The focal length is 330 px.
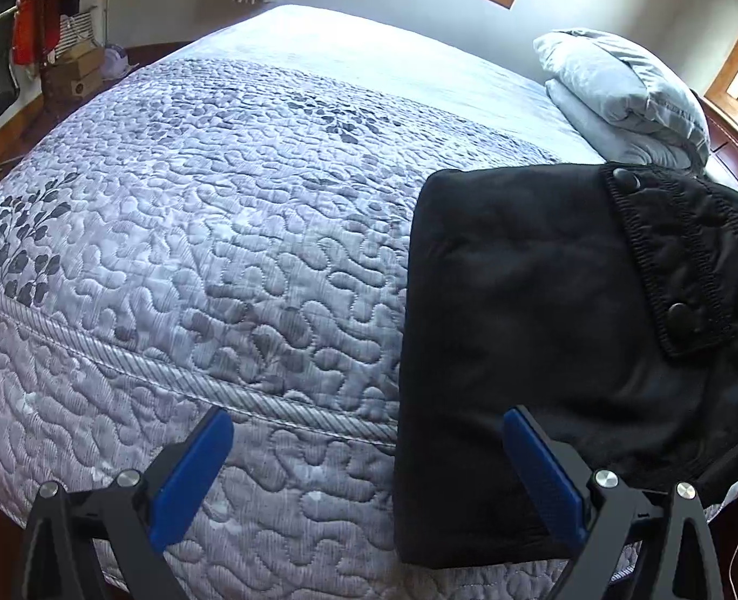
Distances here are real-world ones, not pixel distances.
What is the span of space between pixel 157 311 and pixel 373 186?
254 mm

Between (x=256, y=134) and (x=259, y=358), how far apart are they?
299 millimetres

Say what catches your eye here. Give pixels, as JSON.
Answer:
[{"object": "black pants", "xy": [517, 354]}]

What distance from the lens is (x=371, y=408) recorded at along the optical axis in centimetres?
21.3

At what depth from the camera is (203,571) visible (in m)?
0.126

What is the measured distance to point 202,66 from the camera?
0.497 m

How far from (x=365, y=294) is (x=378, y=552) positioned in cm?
18.7

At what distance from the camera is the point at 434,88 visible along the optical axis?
0.700 metres

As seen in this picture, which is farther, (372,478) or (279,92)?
(279,92)

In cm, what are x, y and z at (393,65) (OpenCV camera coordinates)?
(6.9, -63.6, 73.5)

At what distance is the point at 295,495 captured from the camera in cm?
17.0

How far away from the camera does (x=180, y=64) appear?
0.498 m

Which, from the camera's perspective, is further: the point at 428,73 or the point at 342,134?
the point at 428,73

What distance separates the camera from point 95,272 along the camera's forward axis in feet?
0.664

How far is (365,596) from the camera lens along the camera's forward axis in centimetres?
14.1

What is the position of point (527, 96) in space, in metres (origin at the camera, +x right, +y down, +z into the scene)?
(0.593, -0.774, 0.973)

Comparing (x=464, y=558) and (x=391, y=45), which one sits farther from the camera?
(x=391, y=45)

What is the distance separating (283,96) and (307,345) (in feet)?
1.434
